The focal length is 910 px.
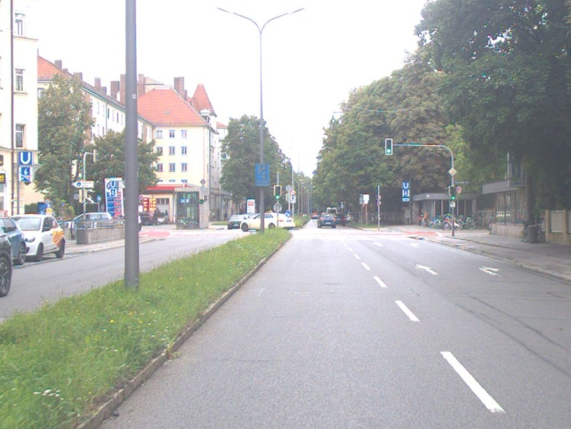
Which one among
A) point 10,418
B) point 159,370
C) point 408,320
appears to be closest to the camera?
point 10,418

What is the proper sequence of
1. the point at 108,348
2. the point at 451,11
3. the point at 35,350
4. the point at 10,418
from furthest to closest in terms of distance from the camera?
the point at 451,11
the point at 108,348
the point at 35,350
the point at 10,418

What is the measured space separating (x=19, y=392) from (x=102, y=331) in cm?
284

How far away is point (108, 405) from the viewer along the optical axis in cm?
681

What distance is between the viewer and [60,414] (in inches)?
228

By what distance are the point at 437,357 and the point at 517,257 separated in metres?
21.7

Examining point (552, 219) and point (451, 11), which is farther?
point (552, 219)

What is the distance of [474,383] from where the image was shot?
26.5 ft

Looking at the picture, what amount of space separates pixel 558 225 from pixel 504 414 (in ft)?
111

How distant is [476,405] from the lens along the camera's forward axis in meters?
7.19

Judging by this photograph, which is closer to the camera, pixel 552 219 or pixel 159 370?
pixel 159 370

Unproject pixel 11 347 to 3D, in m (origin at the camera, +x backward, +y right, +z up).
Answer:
(-7.29, -2.14, -0.99)

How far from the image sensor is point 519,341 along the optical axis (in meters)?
10.7

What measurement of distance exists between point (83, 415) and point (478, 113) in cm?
3004

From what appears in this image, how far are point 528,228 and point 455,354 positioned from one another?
33.8 meters

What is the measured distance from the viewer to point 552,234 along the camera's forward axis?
39659mm

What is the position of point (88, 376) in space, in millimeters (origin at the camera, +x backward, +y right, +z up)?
(-6335, -1343, -1060)

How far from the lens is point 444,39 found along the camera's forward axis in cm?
3242

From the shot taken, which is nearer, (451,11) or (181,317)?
(181,317)

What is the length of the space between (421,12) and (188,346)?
22.5 m

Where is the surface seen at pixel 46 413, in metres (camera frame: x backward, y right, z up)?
(-5.65, -1.45, -1.16)

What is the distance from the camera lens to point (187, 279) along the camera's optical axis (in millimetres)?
15061

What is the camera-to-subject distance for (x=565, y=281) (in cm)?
2130
